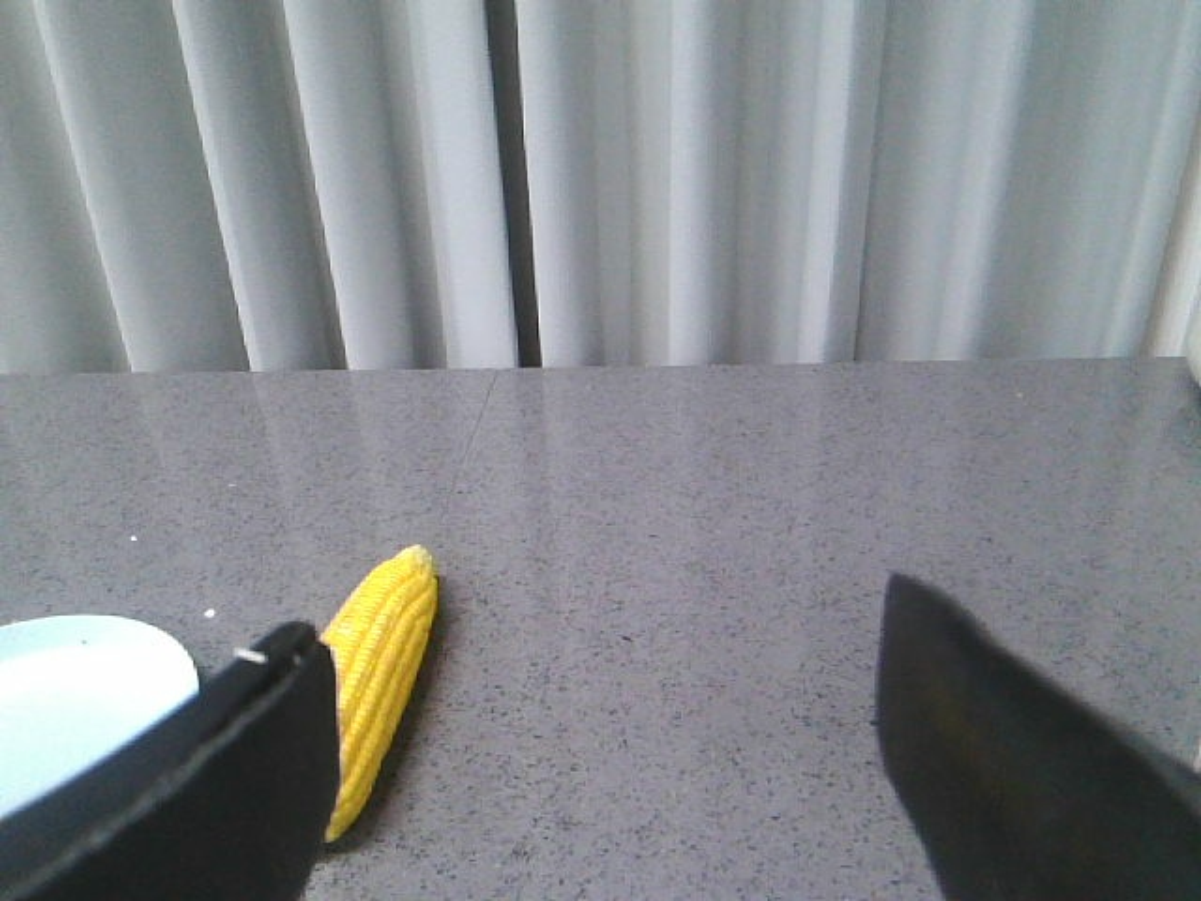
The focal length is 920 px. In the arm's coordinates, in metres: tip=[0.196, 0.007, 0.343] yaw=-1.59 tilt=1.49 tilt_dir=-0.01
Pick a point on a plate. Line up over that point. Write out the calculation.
Plate: at (85, 680)
Spot straight below the gripper: below the image
Offset right in the image ≈ -0.277 m
Offset up in the image ≈ 0.274 m
Image right, in the arm's axes = (cos(yaw), sin(yaw)) = (cos(-1.59), sin(-1.59)) = (-0.019, -1.000)
Image up, in the arm's axes = (-sin(yaw), cos(yaw)) = (1.000, -0.019)
Move = offset right · image right + offset up · image up = -0.277 · (-0.019, -1.000) + 0.274 · (1.000, -0.019) = (0.279, 0.272) m
Target = tip + move = (0.196, 0.007) + (0.279, 0.272) = (0.475, 0.279) m
Distance to move = √(0.279² + 0.272²) = 0.390 m
Already lined up (within 0.02 m)? 0.390 ≥ 0.02, so no
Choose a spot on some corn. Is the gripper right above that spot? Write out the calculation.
Corn: at (378, 633)
Spot straight below the gripper: below the image
Offset right in the image ≈ -0.120 m
Offset up in the image ≈ 0.254 m
Image right, in the arm's axes = (cos(yaw), sin(yaw)) = (cos(-1.59), sin(-1.59)) = (-0.019, -1.000)
Image up, in the arm's axes = (-sin(yaw), cos(yaw)) = (1.000, -0.019)
Move = offset right · image right + offset up · image up = -0.120 · (-0.019, -1.000) + 0.254 · (1.000, -0.019) = (0.256, 0.115) m
Target = tip + move = (0.196, 0.007) + (0.256, 0.115) = (0.452, 0.122) m
Distance to move = √(0.256² + 0.115²) = 0.281 m
Lined up (within 0.02 m)? 0.281 ≥ 0.02, so no
